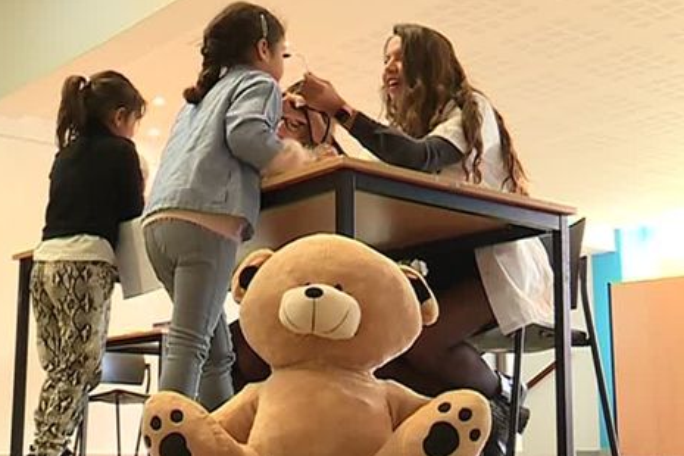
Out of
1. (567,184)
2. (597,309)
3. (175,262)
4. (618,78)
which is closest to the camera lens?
(175,262)

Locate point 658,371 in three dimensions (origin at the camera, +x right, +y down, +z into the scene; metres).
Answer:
(2.00, 0.91, 6.71)

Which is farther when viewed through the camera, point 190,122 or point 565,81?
point 565,81

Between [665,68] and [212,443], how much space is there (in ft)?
11.7

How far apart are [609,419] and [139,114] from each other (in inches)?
44.3

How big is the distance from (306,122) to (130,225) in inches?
14.8

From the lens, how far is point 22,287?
233 centimetres

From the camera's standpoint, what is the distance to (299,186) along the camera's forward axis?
1601mm

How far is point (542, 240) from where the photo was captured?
2.05m

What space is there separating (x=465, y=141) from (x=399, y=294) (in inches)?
21.3

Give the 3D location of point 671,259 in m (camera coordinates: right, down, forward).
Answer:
(2.28, 0.22, 7.36)

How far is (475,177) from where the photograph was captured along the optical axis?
6.09 feet

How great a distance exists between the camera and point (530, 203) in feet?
5.76

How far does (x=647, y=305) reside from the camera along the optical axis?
6827 mm

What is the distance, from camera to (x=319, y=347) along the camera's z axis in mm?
1327

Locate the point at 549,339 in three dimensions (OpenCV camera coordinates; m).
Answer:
(0.40, 0.22, 2.07)

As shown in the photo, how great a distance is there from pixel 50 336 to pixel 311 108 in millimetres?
653

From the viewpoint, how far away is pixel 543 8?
3.79m

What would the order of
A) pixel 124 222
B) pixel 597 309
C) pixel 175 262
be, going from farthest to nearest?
pixel 597 309, pixel 124 222, pixel 175 262

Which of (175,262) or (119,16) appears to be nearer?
(175,262)

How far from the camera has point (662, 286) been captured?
6774 mm

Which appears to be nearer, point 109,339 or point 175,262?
point 175,262

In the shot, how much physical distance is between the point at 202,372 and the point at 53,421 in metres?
0.37
